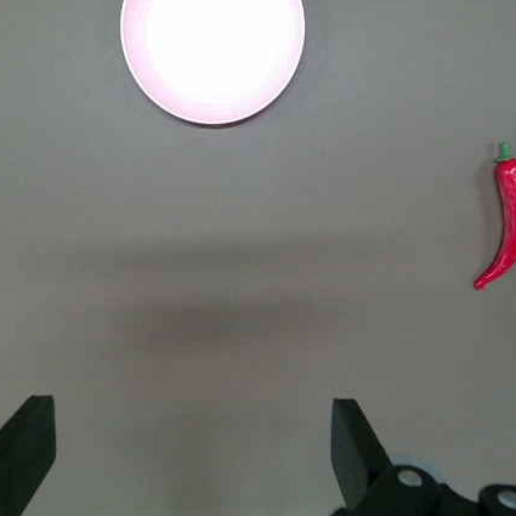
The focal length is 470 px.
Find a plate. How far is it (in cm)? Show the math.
Pixel: (211, 11)
Edges: (120, 28), (304, 28)
Size in pixels = 304 - 120 = 184 px
Real size ≈ 19.7 cm
Depth = focal length · real size / size in pixels = 470 · 19.7 / 184 = 50.3 cm
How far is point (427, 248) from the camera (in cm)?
56.4
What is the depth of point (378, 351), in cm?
58.3
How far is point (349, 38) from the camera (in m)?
0.523
